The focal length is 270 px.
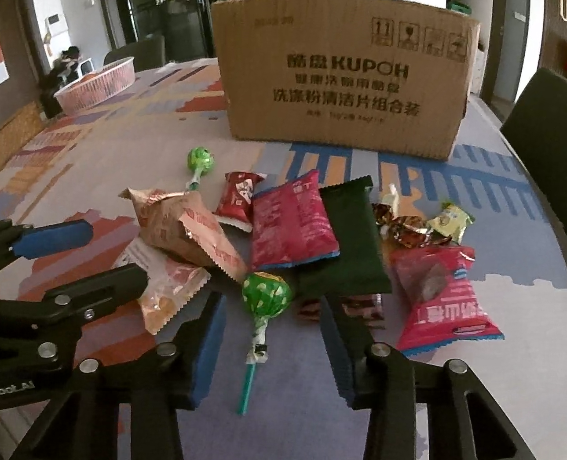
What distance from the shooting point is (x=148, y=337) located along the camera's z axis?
0.457ft

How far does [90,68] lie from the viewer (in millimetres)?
1478

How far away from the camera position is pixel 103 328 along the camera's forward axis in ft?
0.465

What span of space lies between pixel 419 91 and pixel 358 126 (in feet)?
0.226

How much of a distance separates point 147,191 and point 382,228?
0.150 metres

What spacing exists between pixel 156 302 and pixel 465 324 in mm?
163

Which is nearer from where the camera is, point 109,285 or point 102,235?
point 109,285

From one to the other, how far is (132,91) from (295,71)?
1.753 feet

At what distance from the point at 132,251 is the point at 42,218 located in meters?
0.206

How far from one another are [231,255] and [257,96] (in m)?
0.166

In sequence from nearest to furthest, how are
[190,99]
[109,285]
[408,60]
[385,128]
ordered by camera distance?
1. [109,285]
2. [408,60]
3. [385,128]
4. [190,99]

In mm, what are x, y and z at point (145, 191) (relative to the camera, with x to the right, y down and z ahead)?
(-81, -22, 143)

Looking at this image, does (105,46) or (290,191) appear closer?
(290,191)

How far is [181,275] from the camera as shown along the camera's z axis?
0.146 m

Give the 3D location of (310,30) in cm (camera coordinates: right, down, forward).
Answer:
(2.4, -16.0, 17.4)

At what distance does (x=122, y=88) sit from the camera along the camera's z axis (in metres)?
0.549

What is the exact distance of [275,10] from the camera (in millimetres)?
165

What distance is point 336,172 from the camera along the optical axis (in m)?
0.233

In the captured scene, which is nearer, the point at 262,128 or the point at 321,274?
the point at 321,274

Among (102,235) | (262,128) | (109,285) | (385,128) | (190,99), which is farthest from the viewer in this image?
(190,99)

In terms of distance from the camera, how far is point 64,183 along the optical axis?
269 millimetres

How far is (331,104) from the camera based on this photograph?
0.224 m

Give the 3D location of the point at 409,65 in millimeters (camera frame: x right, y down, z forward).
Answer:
(104, -133, 174)
